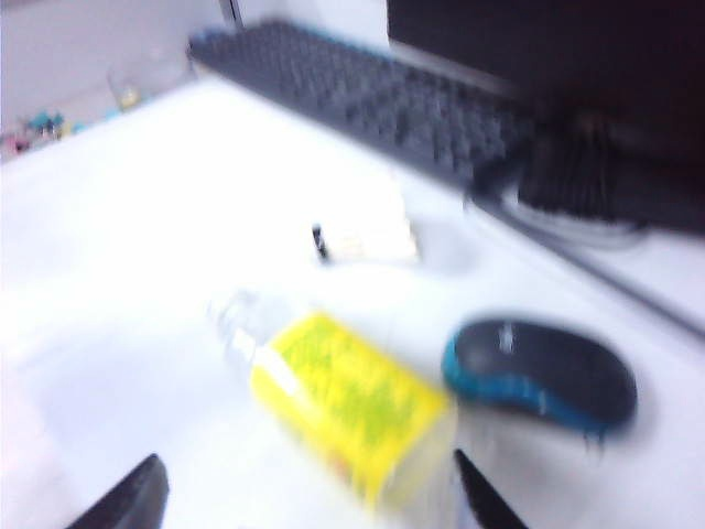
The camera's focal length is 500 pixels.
Determine whether the mouse is wider than 0.8 in. Answer yes or no.

Yes

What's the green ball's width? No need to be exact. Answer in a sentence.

I don't see a green ball.

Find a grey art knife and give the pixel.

I don't see the grey art knife anywhere in the frame.

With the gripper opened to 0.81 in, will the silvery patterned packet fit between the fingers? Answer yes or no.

I don't see the silvery patterned packet anywhere in the frame.

